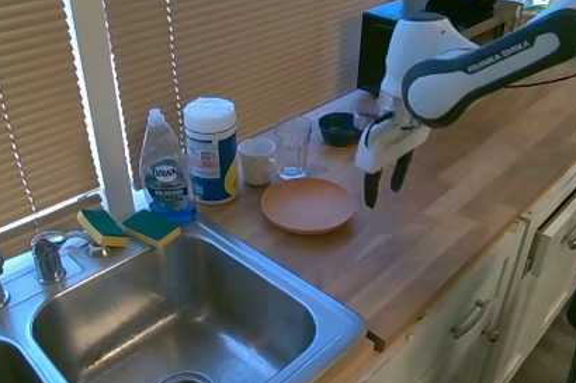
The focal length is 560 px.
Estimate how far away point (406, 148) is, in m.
1.020
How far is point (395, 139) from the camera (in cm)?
97.8
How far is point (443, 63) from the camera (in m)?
0.784
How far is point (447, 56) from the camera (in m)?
0.829
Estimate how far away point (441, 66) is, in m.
0.784
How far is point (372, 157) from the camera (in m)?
0.940
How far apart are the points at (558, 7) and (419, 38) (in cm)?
21.4
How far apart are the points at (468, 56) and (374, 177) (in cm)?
30.2
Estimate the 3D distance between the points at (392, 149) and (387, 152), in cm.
1.8
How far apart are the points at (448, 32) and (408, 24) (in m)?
0.063
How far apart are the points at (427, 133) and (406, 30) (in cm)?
25.0
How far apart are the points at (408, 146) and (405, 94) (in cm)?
21.7
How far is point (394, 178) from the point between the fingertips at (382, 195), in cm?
4.5
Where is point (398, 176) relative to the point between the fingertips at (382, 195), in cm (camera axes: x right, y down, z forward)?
3.2, -3.7, 0.8
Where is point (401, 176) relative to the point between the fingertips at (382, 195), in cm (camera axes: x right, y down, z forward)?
3.6, -3.7, 0.3
